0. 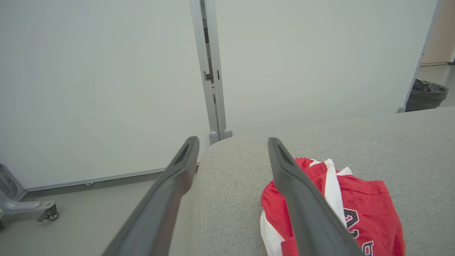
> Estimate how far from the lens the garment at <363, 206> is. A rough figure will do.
Approximately 193 mm
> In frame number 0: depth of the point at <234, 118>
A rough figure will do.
Approximately 792 mm
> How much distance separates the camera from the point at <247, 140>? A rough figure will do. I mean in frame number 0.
Approximately 480 mm
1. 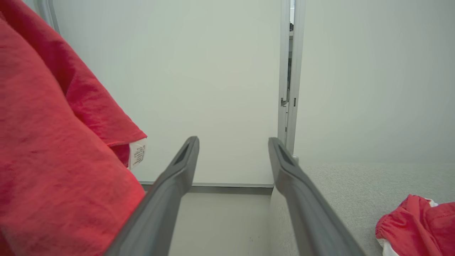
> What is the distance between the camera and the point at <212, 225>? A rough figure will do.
Approximately 740 mm
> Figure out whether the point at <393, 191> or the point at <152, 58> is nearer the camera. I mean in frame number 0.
The point at <393, 191>
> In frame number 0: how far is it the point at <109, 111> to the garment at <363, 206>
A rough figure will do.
Approximately 822 mm
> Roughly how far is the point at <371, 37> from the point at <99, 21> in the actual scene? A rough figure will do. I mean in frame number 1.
Approximately 1072 mm
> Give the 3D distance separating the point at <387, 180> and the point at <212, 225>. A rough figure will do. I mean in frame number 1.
Approximately 632 mm
